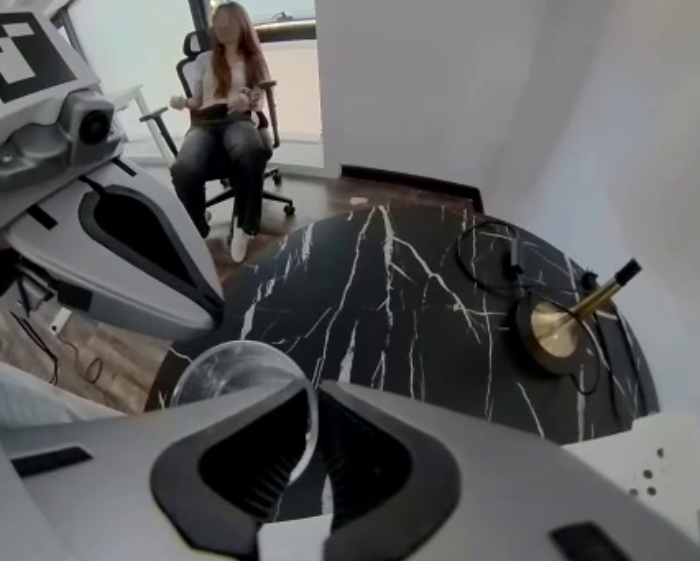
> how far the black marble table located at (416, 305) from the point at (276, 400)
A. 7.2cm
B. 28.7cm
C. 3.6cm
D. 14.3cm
B
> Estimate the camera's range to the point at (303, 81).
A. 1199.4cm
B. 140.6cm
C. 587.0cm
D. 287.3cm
B
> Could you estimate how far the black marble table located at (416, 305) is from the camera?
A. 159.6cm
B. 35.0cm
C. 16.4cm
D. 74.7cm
B
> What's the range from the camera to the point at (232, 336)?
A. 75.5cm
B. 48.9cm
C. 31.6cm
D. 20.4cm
C
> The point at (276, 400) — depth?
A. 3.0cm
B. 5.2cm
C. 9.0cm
C
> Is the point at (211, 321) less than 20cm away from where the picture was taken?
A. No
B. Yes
B
